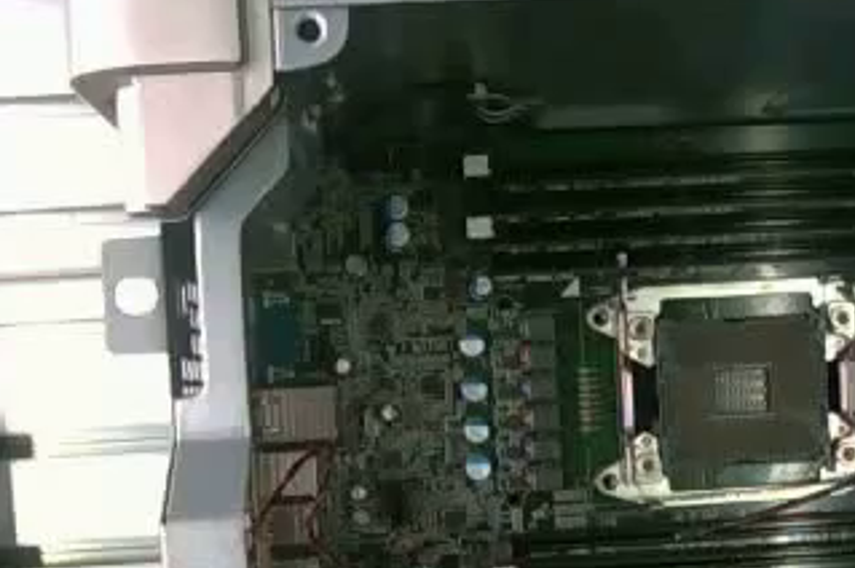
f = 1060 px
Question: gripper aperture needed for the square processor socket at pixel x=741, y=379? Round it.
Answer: 2 in

